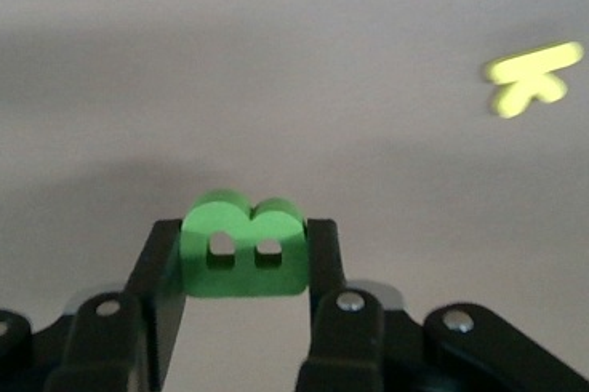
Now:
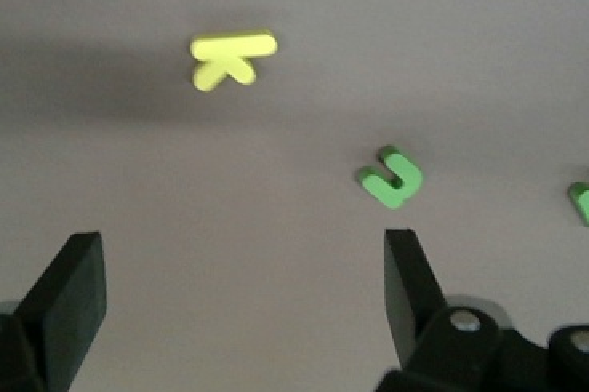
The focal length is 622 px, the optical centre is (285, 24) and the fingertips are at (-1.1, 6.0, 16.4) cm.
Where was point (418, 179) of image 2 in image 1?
out of view
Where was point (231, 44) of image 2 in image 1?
[531, 60]
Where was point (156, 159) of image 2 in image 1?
[467, 207]
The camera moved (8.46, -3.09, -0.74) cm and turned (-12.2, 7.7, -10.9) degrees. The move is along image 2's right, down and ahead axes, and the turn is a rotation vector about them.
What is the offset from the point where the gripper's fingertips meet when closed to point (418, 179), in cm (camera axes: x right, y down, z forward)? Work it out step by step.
Same point in image 1: out of view, so can't triangulate
Estimated depth ≈ 28.5 cm
Right of the camera = (x - centre x) · depth / focal length = (418 - 285) · 28.5 / 622 = 6.1 cm
Down from the camera = (y - centre y) · depth / focal length = (179 - 24) · 28.5 / 622 = 7.1 cm
Offset = (right, down, depth) - fingertips = (6.1, 7.1, 28.5) - (-1.1, 6.0, 16.4) = (7.2, 1.1, 12.1) cm
If I closed now, would that point be between the fingertips? no
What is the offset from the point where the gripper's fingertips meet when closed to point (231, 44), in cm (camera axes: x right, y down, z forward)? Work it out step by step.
Same point in image 1: (531, 60)
Lens distortion: small
Corrected for the turn = (531, 60) rotated by (12.2, -7.7, 10.9) degrees = (441, -35)
Disparity in x = 441 - 231 = 210 px
Pixels from centre = 441 - 285 = 156 px
Depth = (focal length · move right - pixels from centre · move ahead) / disparity = (622 · 8.46 - 156 · (-0.74)) / 210 = (5262.12 - (-115.44)) / 210 = 5377.56 / 210 = 25.6 cm
Right of the camera = (x - centre x) · depth / focal length = (231 - 285) · 25.6 / 622 = -2.2 cm
Down from the camera = (y - centre y) · depth / focal length = (44 - 24) · 25.6 / 622 = 0.8 cm
Offset = (right, down, depth) - fingertips = (-2.2, 0.8, 25.6) - (-1.1, 6.0, 16.4) = (-1.1, -5.2, 9.2) cm
If I closed now, would that point be between the fingertips? no
